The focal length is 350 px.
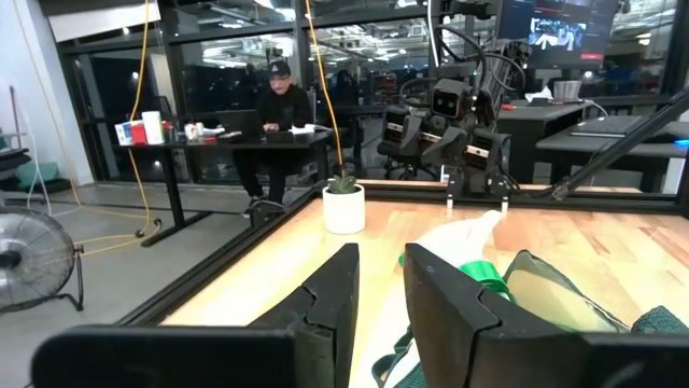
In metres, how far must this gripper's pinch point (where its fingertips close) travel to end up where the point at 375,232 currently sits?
0.525

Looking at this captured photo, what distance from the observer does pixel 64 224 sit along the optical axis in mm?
3101

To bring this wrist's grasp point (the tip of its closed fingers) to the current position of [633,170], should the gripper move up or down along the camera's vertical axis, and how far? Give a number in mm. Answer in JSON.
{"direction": "up", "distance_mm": 87}

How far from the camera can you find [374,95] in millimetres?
3456

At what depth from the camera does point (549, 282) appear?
0.189 meters

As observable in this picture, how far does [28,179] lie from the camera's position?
3765mm

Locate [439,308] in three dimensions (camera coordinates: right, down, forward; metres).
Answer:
(0.020, 0.024, 0.074)

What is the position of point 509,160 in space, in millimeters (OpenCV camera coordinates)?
(504, -117, 1080)

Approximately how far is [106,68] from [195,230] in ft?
9.077

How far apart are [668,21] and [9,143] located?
648.3 cm

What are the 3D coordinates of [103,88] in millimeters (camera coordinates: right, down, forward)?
(-2981, -1328, 4216)

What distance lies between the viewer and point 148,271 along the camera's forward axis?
87.79 inches

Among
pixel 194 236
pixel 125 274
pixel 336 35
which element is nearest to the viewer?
pixel 125 274

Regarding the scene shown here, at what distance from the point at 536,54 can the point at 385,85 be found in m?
2.424

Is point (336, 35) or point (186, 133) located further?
point (336, 35)

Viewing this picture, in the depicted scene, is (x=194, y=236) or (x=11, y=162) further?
(x=11, y=162)

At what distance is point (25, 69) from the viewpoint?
155.51 inches

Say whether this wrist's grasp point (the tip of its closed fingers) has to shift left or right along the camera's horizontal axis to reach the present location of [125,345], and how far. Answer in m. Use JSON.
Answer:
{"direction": "left", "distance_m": 0.033}

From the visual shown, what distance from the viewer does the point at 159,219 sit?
121.62 inches

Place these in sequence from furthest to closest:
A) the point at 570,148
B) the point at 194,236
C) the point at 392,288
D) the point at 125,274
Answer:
the point at 194,236 → the point at 125,274 → the point at 570,148 → the point at 392,288

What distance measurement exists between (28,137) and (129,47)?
155.0cm

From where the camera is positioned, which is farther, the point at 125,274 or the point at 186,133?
the point at 186,133

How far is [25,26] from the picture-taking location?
12.733ft

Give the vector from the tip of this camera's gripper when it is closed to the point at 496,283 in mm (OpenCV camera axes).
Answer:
(76, 31, 91)

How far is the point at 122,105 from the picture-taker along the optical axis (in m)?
4.209

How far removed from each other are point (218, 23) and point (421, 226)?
12.651 ft

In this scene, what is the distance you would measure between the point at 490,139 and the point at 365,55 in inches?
123.83
